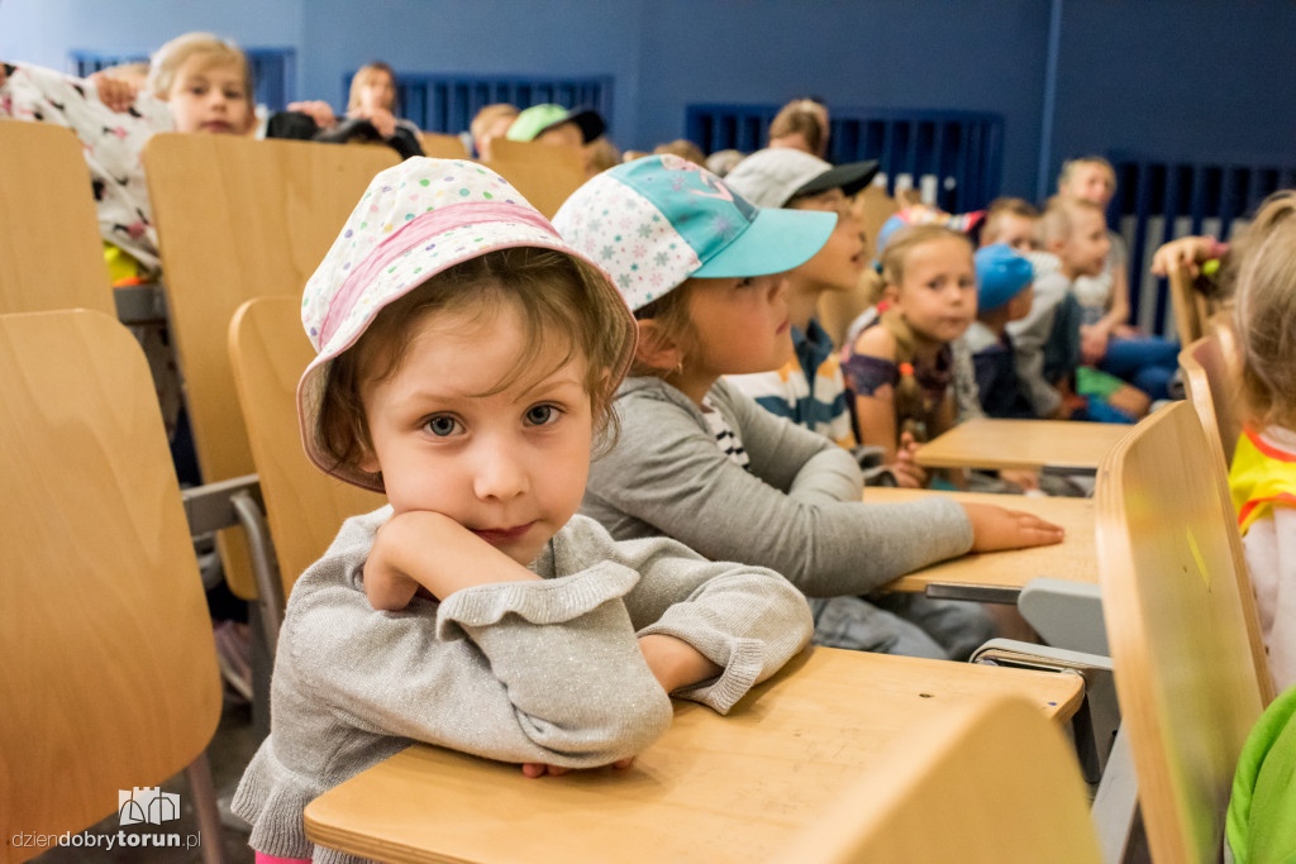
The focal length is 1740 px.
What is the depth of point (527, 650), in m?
1.005
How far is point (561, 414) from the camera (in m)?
1.090
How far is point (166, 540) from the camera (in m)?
1.269
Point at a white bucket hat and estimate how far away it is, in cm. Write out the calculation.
Location: (406, 258)
Edges: (298, 385), (518, 194)
Size in the image = √((518 − 298)² + (385 − 194)²) = 291 px
Physical size ≈ 18.2 cm
Depth = focal length × physical size / size in the image = 1740 × 18.2 / 291 = 108.8 cm
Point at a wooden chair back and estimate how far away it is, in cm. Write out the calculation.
Location: (237, 262)
Edges: (229, 585), (261, 142)
Size in the image = √((261 − 229)² + (585 − 142)²) = 444 px
Physical size ≈ 43.7 cm
Depth = focal length × physical size / size in the image = 1740 × 43.7 / 444 = 171.3 cm
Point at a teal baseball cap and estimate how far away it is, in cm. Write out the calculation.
Location: (681, 227)
Edges: (553, 216), (825, 239)
Size in the image = √((825 − 553)² + (239 − 216)²) = 273 px
Physical size ≈ 22.0 cm
Depth = focal length × physical size / size in the image = 1740 × 22.0 / 273 = 140.2 cm
